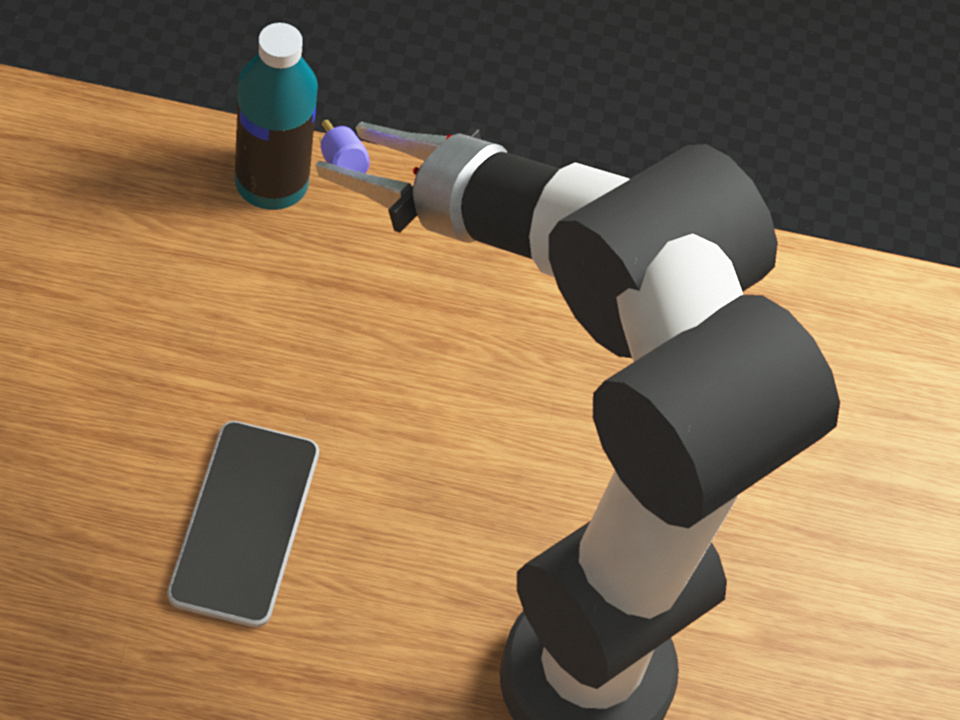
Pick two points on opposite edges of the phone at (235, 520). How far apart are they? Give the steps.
Actual size ~ 7.2 cm
Edges: (194, 508), (293, 538)
Apparent size = sqrt((293 - 194)**2 + (538 - 508)**2) = 103 px
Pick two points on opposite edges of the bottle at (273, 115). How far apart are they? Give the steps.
Actual size ~ 5.5 cm
Edges: (237, 114), (314, 118)
Apparent size = sqrt((314 - 237)**2 + (118 - 114)**2) = 77 px
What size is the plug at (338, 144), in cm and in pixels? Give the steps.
Actual size ~ 3.3 cm
Edges: (319, 139), (367, 153)
Apparent size = sqrt((367 - 319)**2 + (153 - 139)**2) = 50 px
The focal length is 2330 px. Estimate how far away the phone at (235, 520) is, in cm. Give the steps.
Depth = focal length * actual size / apparent size = 2330 * 7.2 / 103 = 162.9 cm
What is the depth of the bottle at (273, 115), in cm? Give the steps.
Depth = focal length * actual size / apparent size = 2330 * 5.5 / 77 = 166.4 cm
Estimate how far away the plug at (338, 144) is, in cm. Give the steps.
Depth = focal length * actual size / apparent size = 2330 * 3.3 / 50 = 153.8 cm
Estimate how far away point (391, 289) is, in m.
1.738
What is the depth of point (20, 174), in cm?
175.4
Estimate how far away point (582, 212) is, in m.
1.319
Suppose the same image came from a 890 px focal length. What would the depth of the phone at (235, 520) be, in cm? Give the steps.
Depth = focal length * actual size / apparent size = 890 * 7.2 / 103 = 62.2 cm
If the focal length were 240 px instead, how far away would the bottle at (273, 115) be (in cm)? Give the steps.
Depth = focal length * actual size / apparent size = 240 * 5.5 / 77 = 17.1 cm
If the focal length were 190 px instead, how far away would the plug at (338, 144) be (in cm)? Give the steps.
Depth = focal length * actual size / apparent size = 190 * 3.3 / 50 = 12.5 cm
